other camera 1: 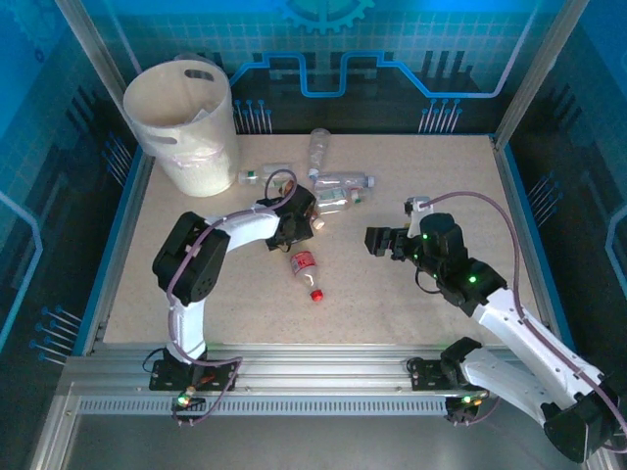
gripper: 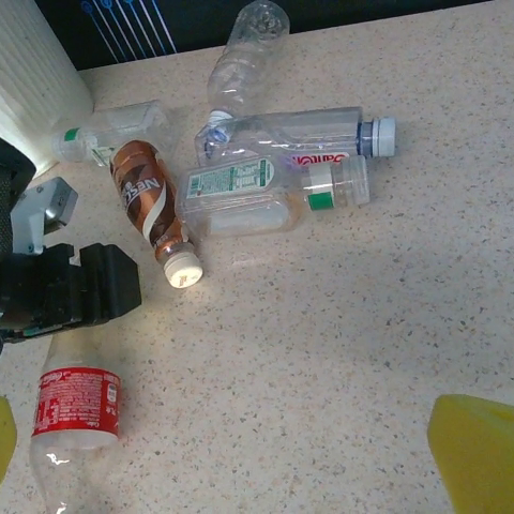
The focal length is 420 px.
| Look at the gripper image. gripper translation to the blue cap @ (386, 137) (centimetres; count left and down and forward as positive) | -14.0, -1.1, 28.8 |
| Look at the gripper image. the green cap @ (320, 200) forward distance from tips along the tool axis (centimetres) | 26.3 |
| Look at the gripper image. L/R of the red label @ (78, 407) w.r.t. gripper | left |
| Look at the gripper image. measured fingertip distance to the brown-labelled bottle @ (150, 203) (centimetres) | 31.4 |
